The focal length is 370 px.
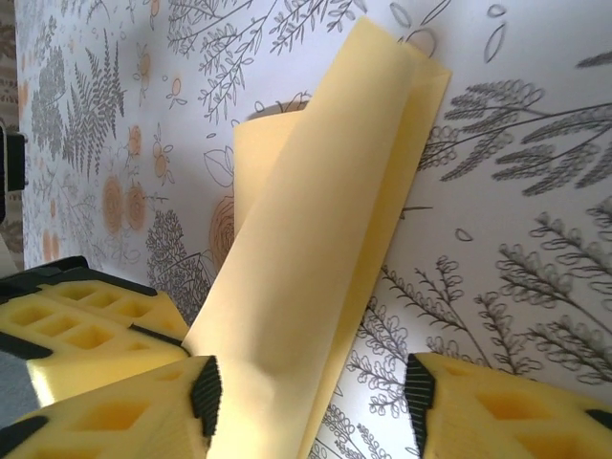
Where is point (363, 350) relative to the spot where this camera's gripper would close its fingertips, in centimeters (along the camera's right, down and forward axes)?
(1.5, 0.0, 1.7)

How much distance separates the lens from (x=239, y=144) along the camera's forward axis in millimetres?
145

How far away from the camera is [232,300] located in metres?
0.10

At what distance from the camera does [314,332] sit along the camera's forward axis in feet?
0.32

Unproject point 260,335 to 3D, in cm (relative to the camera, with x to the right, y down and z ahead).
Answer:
(-1.3, 2.8, 9.7)

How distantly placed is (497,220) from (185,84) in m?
0.15

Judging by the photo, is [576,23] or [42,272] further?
[42,272]

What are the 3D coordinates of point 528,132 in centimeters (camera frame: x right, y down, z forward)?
(4.6, -2.0, 7.8)

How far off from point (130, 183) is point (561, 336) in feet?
0.76

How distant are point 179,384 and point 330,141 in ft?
0.21

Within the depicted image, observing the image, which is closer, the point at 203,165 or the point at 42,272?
the point at 42,272

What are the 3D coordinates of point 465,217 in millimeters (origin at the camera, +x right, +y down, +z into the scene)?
(37, -3, 88)

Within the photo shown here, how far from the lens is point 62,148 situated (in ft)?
1.13

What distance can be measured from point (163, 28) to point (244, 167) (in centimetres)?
11.0

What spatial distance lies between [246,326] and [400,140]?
0.06 metres

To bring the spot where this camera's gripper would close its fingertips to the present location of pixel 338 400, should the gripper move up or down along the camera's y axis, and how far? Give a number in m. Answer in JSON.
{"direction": "down", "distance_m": 0.019}

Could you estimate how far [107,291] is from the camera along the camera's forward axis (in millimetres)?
134

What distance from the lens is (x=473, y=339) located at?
0.09 meters

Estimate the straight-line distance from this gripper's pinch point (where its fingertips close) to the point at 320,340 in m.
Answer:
0.008

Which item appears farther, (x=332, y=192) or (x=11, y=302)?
(x=11, y=302)

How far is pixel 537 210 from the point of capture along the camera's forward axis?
78mm

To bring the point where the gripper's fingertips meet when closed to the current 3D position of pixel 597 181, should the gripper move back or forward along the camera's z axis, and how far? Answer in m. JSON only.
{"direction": "back", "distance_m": 0.023}

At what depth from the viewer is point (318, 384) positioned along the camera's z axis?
114 millimetres

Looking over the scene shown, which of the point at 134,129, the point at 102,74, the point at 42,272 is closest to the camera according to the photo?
the point at 42,272

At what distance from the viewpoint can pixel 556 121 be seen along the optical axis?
0.07 meters

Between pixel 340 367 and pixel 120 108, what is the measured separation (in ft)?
0.70

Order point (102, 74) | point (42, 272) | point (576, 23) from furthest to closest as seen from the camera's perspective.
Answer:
point (102, 74) > point (42, 272) > point (576, 23)
